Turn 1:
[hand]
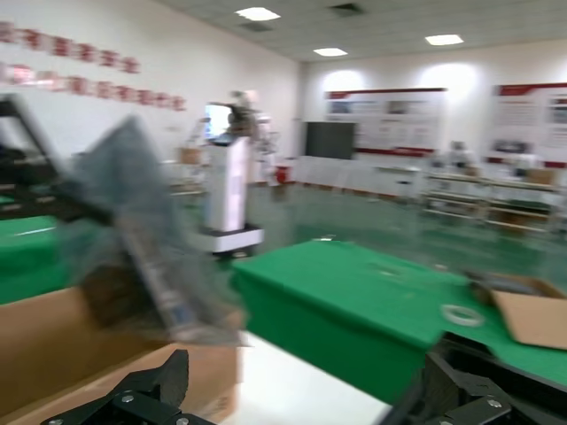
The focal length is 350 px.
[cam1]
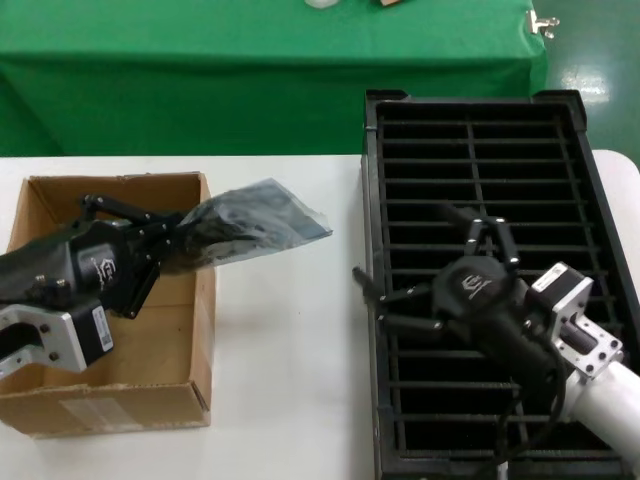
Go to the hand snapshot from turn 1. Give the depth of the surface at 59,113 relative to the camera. 4.86 meters
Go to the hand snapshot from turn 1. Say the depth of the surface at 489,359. 0.43 meters
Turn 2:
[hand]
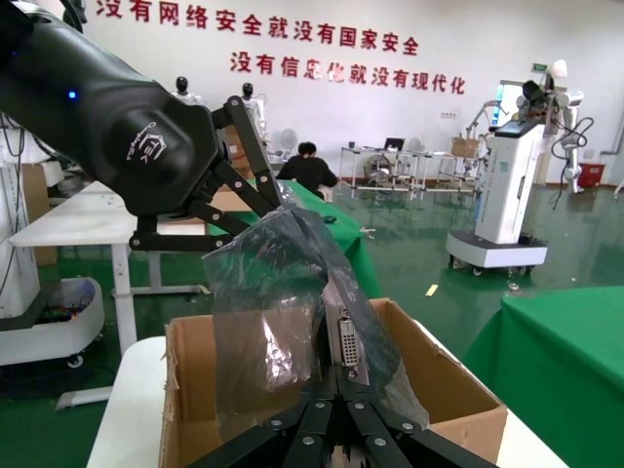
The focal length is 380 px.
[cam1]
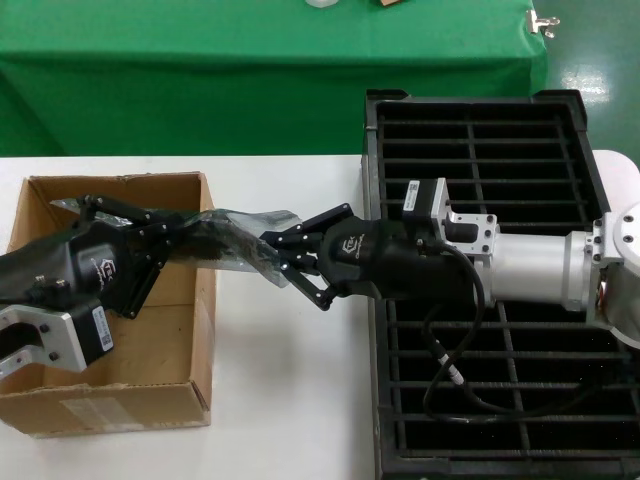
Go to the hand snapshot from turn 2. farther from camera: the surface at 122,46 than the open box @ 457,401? yes
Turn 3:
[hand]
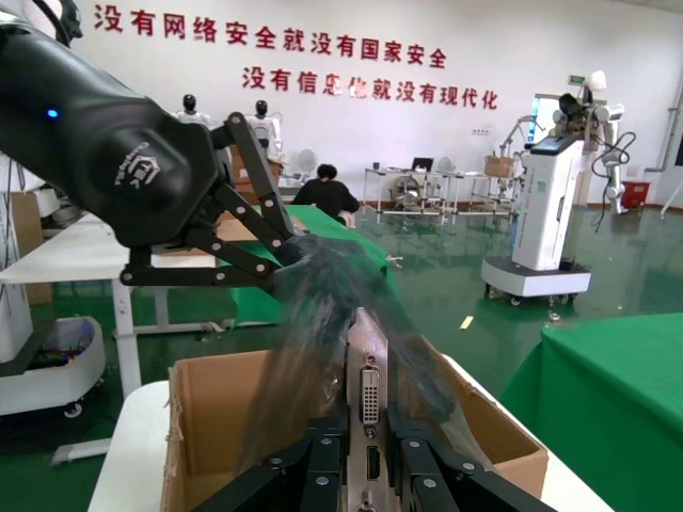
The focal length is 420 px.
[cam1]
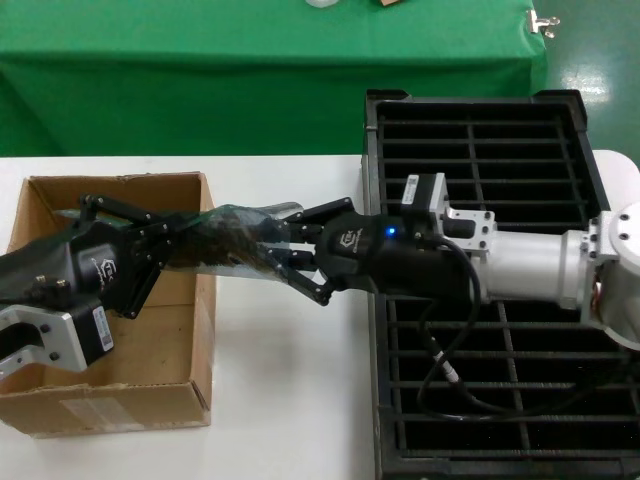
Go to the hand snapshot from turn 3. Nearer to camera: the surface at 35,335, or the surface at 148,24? the surface at 35,335
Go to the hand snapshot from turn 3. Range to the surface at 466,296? 3.14 meters
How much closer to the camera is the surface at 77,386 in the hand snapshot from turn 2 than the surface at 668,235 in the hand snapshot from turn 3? 3.89 meters
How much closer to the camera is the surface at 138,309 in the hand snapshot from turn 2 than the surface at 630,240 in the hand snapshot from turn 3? 2.92 meters
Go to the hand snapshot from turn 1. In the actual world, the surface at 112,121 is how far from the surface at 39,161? 5.84 meters
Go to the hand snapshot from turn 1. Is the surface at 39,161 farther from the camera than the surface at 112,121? no
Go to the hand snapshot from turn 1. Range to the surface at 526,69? 5.74 meters
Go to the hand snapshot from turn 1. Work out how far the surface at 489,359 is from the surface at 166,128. 6.26 meters
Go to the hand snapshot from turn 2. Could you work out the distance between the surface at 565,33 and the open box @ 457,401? 7.28 meters
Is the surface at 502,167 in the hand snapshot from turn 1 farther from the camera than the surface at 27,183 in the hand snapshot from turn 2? yes
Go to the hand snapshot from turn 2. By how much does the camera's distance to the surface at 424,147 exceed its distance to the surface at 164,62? 0.86 meters
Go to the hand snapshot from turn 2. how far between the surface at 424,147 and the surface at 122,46 4.45 meters
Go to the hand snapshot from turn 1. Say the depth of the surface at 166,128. 6.00 meters
